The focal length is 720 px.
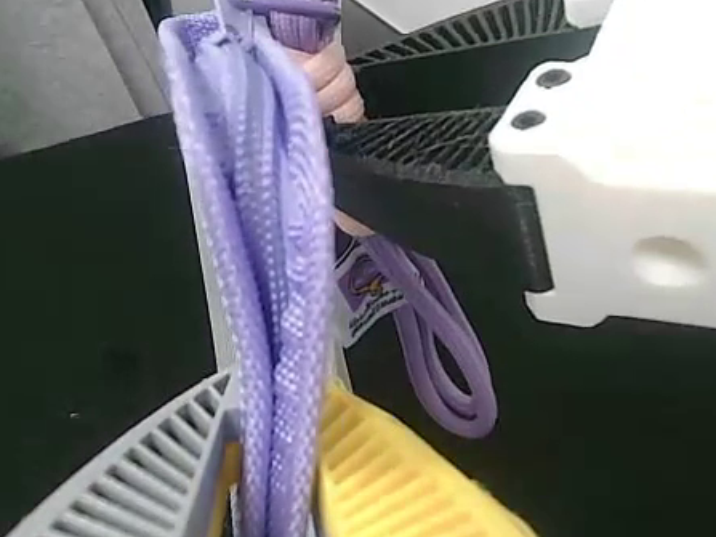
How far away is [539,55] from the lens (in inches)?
6.91

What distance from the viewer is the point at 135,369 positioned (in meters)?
0.310

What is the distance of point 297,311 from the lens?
4.24 inches

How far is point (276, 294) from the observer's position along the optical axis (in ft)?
0.366

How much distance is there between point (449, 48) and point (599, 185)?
0.087 meters

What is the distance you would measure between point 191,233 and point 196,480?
295 millimetres

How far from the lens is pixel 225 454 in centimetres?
11.0

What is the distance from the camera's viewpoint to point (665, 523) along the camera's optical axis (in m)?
0.241

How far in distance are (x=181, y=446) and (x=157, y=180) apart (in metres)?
0.332

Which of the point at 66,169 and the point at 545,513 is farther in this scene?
the point at 66,169

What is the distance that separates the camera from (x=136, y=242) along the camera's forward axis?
14.79 inches

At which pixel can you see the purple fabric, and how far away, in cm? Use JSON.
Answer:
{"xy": [266, 249], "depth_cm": 11.2}

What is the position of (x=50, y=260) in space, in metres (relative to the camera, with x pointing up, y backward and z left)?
(0.004, -0.368, 0.156)

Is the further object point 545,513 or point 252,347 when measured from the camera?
point 545,513

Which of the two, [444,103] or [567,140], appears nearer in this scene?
[567,140]

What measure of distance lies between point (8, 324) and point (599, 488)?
0.863ft

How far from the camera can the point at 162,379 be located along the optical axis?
0.306 metres

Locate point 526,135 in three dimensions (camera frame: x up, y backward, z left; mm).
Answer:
(22, -119, -28)
